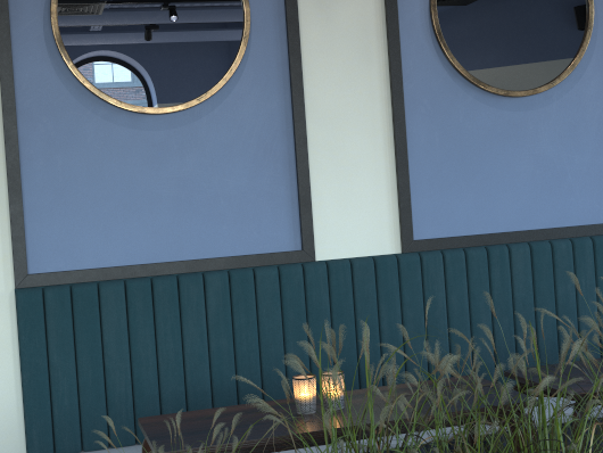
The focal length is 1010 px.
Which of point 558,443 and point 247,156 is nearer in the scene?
point 558,443

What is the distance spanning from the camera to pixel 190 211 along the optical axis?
4.40 meters

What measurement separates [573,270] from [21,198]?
2.57 m

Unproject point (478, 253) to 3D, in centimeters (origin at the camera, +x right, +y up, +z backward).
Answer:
(82, -12, -468)

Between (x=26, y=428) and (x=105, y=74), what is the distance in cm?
150

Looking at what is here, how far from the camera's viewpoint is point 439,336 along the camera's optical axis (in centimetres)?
464

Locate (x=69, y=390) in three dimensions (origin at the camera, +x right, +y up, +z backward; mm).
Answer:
(-957, -679, -4202)

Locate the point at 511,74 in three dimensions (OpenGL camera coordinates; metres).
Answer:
(1.00, 0.72, -4.78)

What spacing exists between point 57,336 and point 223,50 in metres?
1.41

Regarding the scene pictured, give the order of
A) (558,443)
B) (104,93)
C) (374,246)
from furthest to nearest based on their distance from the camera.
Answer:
1. (374,246)
2. (104,93)
3. (558,443)

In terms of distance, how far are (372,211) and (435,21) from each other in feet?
3.06

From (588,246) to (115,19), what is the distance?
2445mm

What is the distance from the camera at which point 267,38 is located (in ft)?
14.7

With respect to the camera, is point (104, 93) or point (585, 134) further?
point (585, 134)

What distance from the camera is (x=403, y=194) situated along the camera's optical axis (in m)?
4.63

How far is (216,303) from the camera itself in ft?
14.3

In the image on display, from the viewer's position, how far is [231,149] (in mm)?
4441

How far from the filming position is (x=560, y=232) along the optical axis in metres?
4.85

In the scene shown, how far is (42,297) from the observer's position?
13.7ft

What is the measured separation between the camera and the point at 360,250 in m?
4.61

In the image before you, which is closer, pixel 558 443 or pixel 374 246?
pixel 558 443

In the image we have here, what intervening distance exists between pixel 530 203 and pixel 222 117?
1.55m

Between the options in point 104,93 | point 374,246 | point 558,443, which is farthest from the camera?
point 374,246
